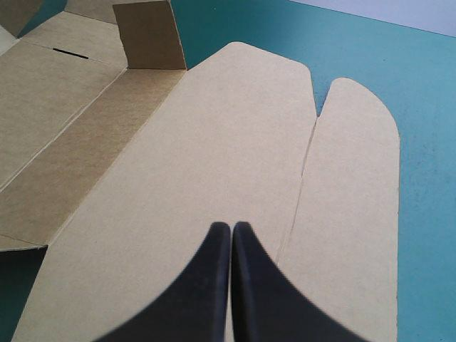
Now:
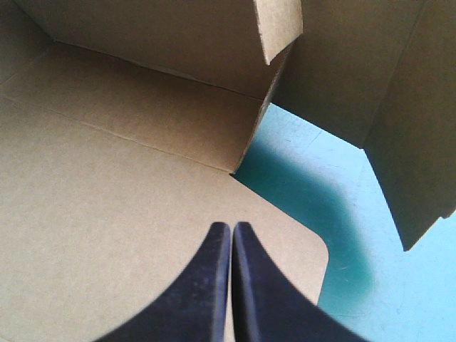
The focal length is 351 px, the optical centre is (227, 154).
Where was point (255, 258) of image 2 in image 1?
on the gripper
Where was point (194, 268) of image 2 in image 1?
on the gripper
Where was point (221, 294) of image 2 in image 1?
on the gripper
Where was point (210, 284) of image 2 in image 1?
on the gripper
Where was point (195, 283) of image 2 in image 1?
on the gripper
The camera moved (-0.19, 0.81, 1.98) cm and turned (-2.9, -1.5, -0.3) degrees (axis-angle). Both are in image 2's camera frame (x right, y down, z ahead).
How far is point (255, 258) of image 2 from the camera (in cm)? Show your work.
Match in image 1: it moves with the camera, so can't triangulate
Depth ≈ 9.3 cm
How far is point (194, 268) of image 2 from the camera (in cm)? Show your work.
Match in image 1: it moves with the camera, so can't triangulate
Depth ≈ 8.7 cm
